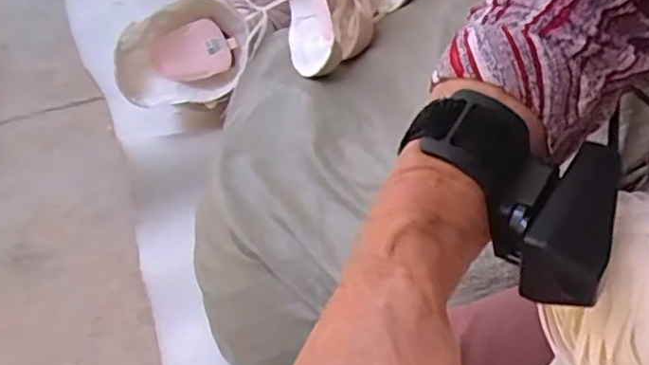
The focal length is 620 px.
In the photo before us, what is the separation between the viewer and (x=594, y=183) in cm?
25.5

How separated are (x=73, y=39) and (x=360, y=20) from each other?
83.4cm

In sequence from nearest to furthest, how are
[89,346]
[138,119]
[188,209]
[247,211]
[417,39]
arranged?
[247,211], [417,39], [89,346], [188,209], [138,119]

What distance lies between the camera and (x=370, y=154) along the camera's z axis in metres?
0.66

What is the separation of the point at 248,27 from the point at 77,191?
15.16 inches

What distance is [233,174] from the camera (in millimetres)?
676

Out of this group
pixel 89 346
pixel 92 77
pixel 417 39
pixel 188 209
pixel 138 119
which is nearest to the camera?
pixel 417 39

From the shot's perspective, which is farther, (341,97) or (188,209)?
(188,209)

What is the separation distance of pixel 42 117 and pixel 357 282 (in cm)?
111.1

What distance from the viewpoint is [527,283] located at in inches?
9.80

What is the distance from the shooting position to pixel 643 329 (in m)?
0.25

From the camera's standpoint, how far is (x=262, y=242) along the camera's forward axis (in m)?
0.62

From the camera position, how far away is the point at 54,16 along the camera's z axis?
1.50 metres

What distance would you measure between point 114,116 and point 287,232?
2.260ft

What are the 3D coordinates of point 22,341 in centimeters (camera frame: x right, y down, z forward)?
(-39.1, 20.6, 80.7)

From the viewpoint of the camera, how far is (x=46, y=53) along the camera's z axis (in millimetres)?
1362

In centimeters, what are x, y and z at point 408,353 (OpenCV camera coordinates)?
(2.6, 5.3, 19.6)

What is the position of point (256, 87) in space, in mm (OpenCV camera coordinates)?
(-86, -120, 787)

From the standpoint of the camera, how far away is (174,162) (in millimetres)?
933

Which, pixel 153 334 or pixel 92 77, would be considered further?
pixel 92 77

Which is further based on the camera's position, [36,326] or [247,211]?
[36,326]

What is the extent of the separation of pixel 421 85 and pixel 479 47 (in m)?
0.41

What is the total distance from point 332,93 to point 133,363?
0.41 metres
